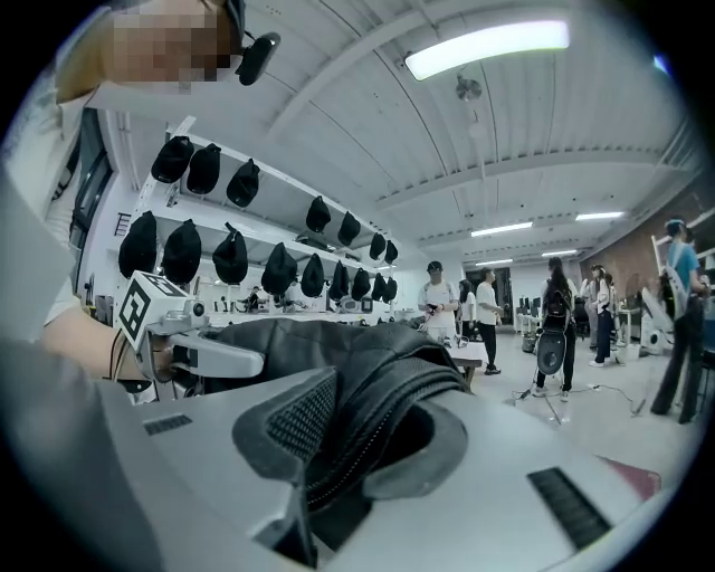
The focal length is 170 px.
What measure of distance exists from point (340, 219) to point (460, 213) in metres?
2.813

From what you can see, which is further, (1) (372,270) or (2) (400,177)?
(2) (400,177)

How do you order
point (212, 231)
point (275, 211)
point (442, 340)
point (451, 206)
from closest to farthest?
point (212, 231), point (275, 211), point (442, 340), point (451, 206)

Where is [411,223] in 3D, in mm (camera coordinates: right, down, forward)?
(1209, -1396, 3434)

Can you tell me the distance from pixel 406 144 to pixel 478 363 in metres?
2.332

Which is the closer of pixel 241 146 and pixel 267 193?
pixel 267 193

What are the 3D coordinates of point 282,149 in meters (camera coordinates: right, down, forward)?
(-0.834, -1.574, 1.499)

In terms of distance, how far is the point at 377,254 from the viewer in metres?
1.551

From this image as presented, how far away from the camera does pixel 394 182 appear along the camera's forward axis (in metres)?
2.235

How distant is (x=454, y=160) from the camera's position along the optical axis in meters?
1.673

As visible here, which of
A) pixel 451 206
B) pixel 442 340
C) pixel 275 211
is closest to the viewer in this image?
pixel 275 211

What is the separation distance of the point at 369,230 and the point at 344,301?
729 mm

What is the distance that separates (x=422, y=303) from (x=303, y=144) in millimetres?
2421

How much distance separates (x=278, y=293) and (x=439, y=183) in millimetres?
2469

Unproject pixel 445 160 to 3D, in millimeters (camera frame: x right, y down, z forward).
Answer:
(1137, -1632, 1700)

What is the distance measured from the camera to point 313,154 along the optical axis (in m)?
1.697

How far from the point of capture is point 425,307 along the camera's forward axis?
195.4 cm

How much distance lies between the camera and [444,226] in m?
3.429

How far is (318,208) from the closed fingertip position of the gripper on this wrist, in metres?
1.059

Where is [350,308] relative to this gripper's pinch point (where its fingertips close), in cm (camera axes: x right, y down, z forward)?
(-5.0, 15.3, 155.2)

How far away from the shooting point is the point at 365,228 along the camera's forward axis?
1479 mm

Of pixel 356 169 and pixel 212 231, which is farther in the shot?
pixel 356 169

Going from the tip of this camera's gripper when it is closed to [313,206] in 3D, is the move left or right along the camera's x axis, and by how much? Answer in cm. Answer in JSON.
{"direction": "left", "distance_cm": 26.2}

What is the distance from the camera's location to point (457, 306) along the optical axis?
1818 mm

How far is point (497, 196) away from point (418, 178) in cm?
149.0

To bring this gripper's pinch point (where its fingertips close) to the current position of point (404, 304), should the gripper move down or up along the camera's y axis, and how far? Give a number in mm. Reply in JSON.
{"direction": "down", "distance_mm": 431}

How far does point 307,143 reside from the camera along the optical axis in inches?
60.78
